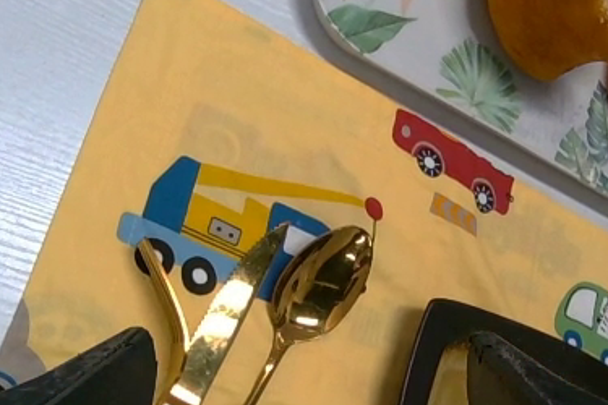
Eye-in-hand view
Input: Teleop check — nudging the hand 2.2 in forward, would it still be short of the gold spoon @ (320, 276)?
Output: Yes.
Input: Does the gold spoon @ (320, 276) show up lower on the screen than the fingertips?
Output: No.
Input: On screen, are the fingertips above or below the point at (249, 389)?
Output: Above.
